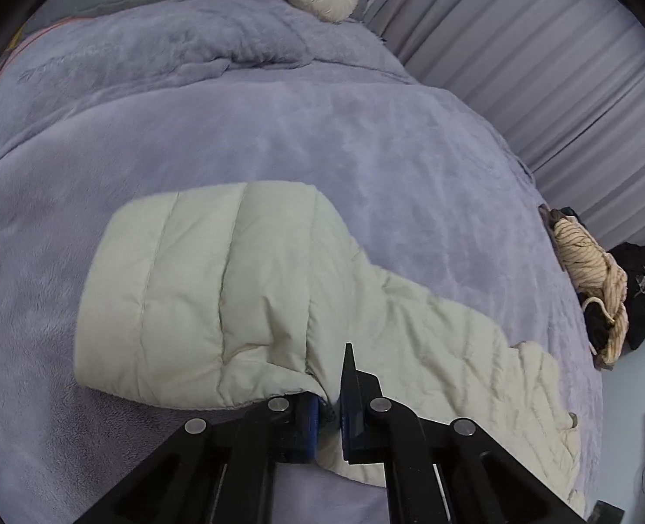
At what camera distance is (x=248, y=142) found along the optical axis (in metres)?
0.215

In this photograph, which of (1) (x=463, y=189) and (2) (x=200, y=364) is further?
(1) (x=463, y=189)

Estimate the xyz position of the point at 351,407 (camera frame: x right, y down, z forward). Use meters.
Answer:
(0.009, 0.045, 0.075)

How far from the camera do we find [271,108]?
0.847 feet

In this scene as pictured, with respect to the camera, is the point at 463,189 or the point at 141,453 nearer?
the point at 141,453

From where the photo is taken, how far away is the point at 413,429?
0.195 ft

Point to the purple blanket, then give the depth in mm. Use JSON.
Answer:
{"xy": [284, 129], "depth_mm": 249}

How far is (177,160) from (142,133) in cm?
4.4

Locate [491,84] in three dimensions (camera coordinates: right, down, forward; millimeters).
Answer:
(989, -1096, 1114)

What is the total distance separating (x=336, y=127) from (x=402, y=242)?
16.7 centimetres

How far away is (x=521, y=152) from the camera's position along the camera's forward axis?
1215 millimetres

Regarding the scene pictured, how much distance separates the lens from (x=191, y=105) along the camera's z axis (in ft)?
0.642

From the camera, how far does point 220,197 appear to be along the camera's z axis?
0.434 ft

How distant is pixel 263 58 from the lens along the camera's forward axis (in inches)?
17.22

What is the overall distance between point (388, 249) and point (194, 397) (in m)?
0.187

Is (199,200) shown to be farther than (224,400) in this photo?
Yes

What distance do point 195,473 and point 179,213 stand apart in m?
0.115

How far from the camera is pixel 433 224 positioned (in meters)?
0.281
